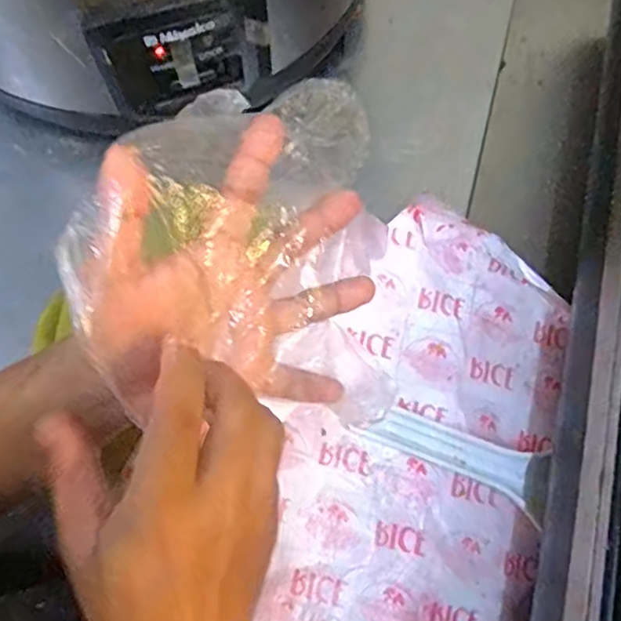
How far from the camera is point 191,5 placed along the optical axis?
1.180ft

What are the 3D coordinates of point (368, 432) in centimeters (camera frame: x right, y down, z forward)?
(4.1, 8.6, 41.6)

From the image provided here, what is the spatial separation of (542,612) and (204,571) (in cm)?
22.0

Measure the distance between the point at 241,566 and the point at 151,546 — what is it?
0.120 ft

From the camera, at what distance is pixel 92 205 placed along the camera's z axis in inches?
9.30

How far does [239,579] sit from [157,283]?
0.12m

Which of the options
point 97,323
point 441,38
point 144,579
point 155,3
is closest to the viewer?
point 144,579

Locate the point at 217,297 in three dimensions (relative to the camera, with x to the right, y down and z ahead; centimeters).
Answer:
(-4.2, -0.6, 27.2)

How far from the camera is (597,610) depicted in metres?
0.29

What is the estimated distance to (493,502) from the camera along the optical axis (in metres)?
0.41

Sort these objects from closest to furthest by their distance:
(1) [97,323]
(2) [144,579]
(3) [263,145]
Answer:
1. (2) [144,579]
2. (1) [97,323]
3. (3) [263,145]

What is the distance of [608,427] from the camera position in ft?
1.06

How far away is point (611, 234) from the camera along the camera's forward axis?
378 mm

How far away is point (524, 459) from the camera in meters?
0.42

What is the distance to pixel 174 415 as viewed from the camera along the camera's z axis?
225mm

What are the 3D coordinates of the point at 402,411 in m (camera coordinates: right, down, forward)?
(0.065, 0.071, 0.420)

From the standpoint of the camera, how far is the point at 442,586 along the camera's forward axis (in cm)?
38.9

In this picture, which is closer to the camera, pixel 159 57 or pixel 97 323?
pixel 97 323

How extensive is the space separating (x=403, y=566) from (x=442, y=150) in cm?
35.2

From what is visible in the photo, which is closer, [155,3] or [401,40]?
[155,3]

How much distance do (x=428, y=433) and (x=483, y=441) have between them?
0.04 metres

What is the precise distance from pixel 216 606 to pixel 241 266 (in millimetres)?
143

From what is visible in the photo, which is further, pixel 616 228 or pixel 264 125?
pixel 616 228
